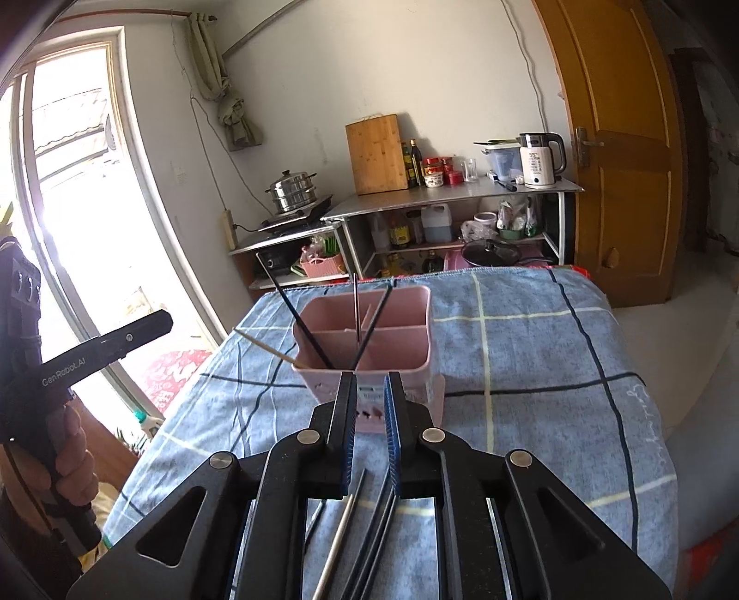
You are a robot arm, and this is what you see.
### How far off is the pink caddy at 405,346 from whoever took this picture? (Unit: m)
0.3 metres from the camera.

